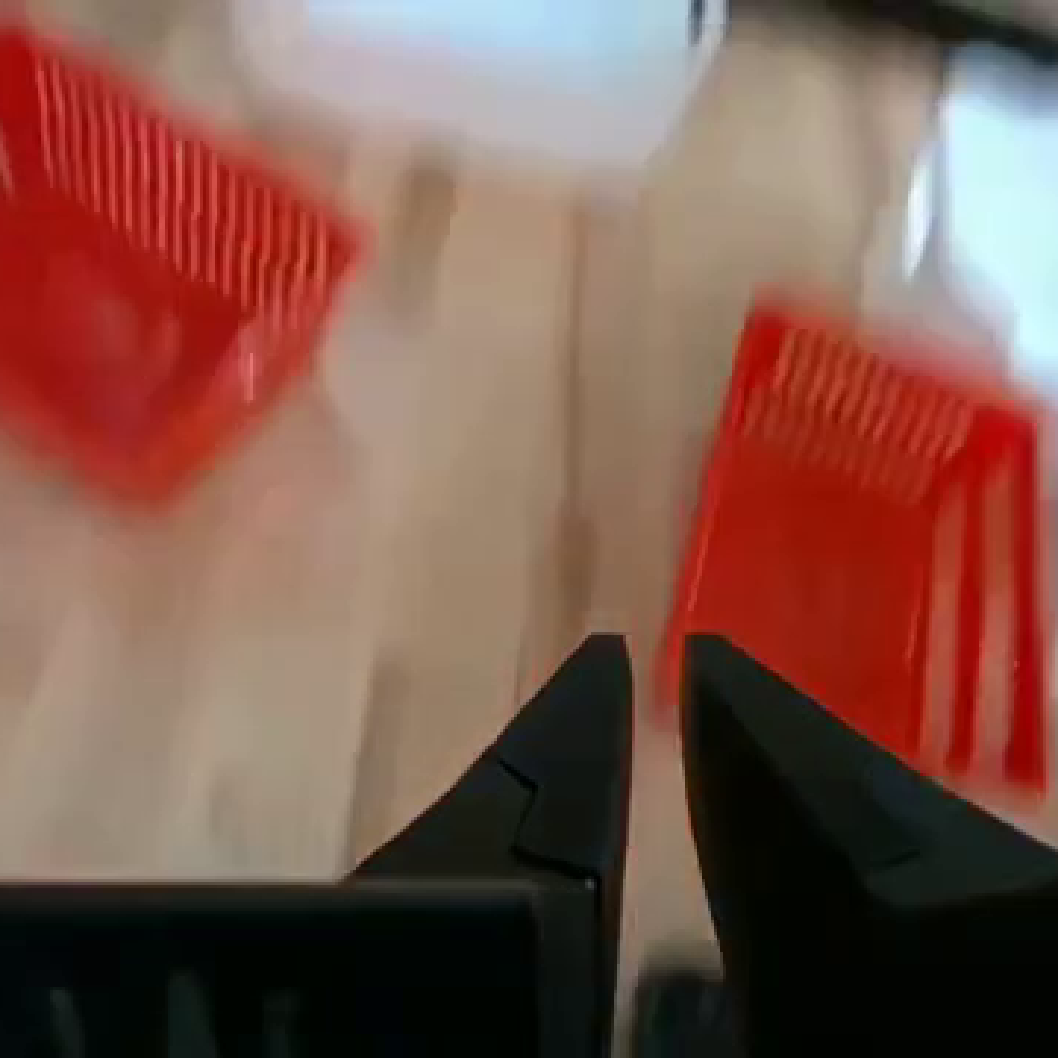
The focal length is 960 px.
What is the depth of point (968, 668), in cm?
29.9
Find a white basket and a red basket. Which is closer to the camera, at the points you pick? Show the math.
White basket: pixel (548, 83), depth ≈ 37.0 cm
Red basket: pixel (77, 263), depth ≈ 31.0 cm
Depths: 31.0 < 37.0
Answer: red basket
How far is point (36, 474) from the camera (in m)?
0.278
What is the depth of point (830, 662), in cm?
31.5
